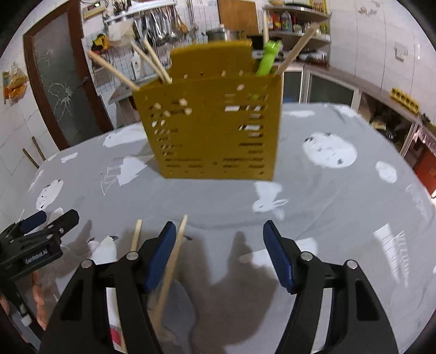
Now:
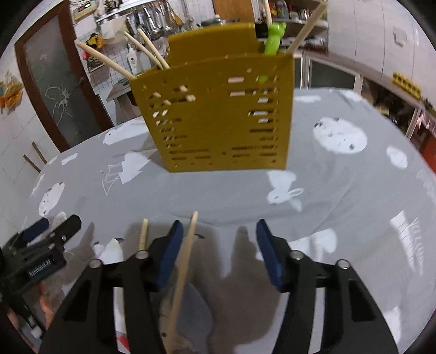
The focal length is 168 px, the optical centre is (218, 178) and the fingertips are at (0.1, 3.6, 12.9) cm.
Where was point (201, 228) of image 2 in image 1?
[190, 231]
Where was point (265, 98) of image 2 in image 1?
[257, 114]
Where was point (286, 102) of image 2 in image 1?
[274, 119]
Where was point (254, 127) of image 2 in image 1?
[244, 141]
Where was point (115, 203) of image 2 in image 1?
[112, 203]
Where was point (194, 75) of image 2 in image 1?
[192, 90]
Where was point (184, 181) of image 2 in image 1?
[178, 187]
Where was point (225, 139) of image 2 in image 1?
[217, 150]
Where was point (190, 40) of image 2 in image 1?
[192, 54]
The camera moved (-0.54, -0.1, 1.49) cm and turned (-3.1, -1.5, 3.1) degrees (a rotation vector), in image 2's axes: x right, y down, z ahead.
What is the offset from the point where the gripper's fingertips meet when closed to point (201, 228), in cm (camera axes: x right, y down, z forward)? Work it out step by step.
Match in image 1: (190, 231)
Lens distortion: small
With the camera's turn undone = (190, 231) rotated by (3.1, 1.5, -3.1) degrees = (198, 222)
Disparity in y = 222 - 228 = -6 px, too small to triangulate
Depth ≈ 15.7 cm
Right of the camera ≈ -1.7 cm
Down from the camera ≈ 4.8 cm
From the fingertips = (right, down, depth) - fingertips = (-1.7, 4.8, 15.7) - (0.1, 3.6, 12.9) = (-1.8, 1.2, 2.8) cm
Would closing now pinch that exact spot? no
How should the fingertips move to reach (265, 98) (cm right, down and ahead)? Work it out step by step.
Match in image 1: (257, 114)
Lens distortion: too large to triangulate
Depth ≈ 13.1 cm
Right of the camera ≈ 4.1 cm
Down from the camera ≈ -7.1 cm
From the fingertips = (right, down, depth) - fingertips = (4.1, -7.1, 13.1) - (0.1, 3.6, 12.9) = (4.0, -10.7, 0.2) cm
Would closing now pinch that exact spot? no
